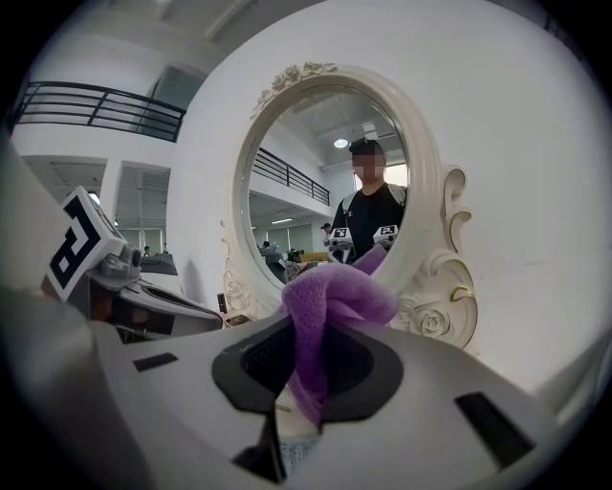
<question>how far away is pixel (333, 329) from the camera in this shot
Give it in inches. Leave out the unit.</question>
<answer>3.0</answer>
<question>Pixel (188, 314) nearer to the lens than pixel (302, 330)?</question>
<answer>No.</answer>
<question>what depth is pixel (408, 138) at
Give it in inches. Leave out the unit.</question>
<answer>6.7</answer>
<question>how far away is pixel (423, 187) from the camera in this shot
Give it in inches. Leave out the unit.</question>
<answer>6.7</answer>
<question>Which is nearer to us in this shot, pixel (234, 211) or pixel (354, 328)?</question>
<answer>pixel (354, 328)</answer>
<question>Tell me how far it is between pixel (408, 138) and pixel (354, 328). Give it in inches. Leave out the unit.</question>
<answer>10.6</answer>
